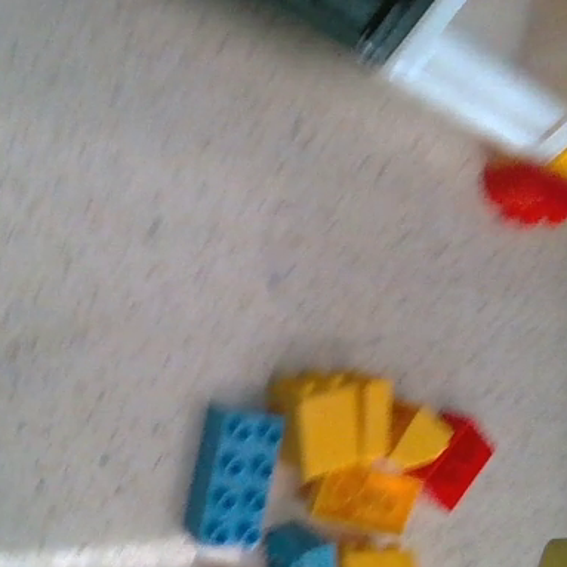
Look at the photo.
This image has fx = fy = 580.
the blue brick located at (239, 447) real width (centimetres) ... 3.6
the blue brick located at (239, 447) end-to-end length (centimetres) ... 6.3
